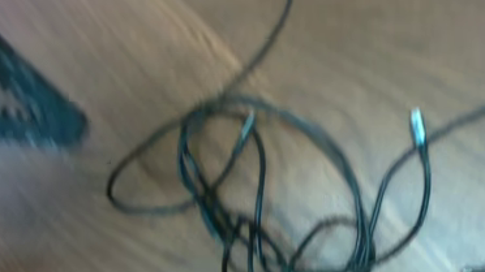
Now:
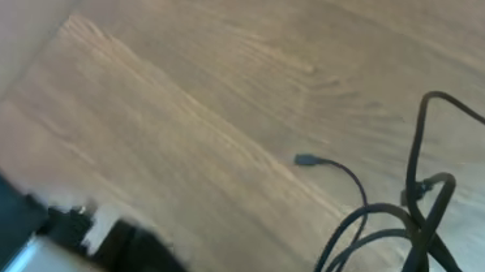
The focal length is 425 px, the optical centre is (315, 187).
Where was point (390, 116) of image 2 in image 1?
[370, 10]
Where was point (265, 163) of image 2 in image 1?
[204, 42]
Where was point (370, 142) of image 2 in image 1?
[341, 37]
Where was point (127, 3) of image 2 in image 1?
out of view
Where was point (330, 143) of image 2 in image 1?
[291, 31]
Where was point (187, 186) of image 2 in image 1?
[97, 55]
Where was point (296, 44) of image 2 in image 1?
out of view
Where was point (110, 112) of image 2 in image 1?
out of view
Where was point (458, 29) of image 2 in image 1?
out of view
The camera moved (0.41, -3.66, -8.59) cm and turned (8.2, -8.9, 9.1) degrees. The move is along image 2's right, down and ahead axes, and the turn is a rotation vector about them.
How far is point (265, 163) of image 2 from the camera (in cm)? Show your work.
Same point in image 1: (204, 42)
Lens distortion: small
Without the rotation = (204, 42) rotated by (-8.2, 8.9, -9.1) degrees = (259, 123)
Disparity in y = 123 - 163 = -40 px
Pixels from centre = 123 - 187 = -64 px
Depth = (focal length * move down - pixels from centre * move ahead) / disparity = (425 * (-3.66) - (-64) * (-8.59)) / (-40) = (-1555.5 - 549.76) / (-40) = -2105.26 / (-40) = 52.6 cm
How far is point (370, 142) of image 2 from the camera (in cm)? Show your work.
Same point in image 1: (341, 37)
Lens distortion: small
Without the rotation = (341, 37) rotated by (-8.2, 8.9, -9.1) degrees = (387, 93)
Disparity in y = 93 - 142 = -49 px
Pixels from centre = 93 - 187 = -94 px
Depth = (focal length * move down - pixels from centre * move ahead) / disparity = (425 * (-3.66) - (-94) * (-8.59)) / (-49) = (-1555.5 - 807.46) / (-49) = -2362.96 / (-49) = 48.2 cm
